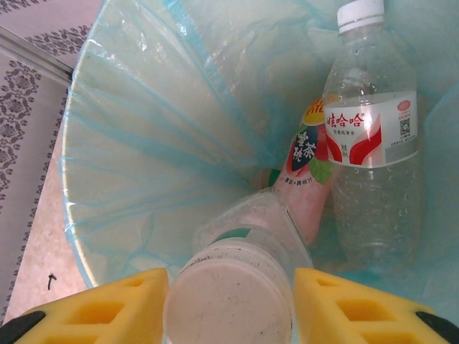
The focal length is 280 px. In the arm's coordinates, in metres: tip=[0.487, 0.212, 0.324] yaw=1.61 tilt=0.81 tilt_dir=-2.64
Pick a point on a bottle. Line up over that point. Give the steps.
Bottle: pixel (228, 297)
Spot straight below the gripper: (231, 281)
Offset right in the picture ~ 0.007 m
Offset up in the picture ~ -0.002 m
Picture right, in the arm's axes = (cos(yaw), sin(yaw)) = (cos(1.61), sin(1.61)) = (-0.039, 0.999)
Picture up, in the arm's axes = (-sin(yaw), cos(yaw)) = (-0.999, -0.039)
Move = offset right * picture right + offset up * picture up = 0.007 * (-0.039, 0.999) + (-0.002) * (-0.999, -0.039) = (0.002, 0.007) m
Goal = tip + move = (0.487, 0.212) + (0.002, 0.007) = (0.489, 0.219) m
Length of the move = sqrt(0.002**2 + 0.007**2) = 0.007 m
Lined up already (within 0.02 m)? 0.007 < 0.02, so yes
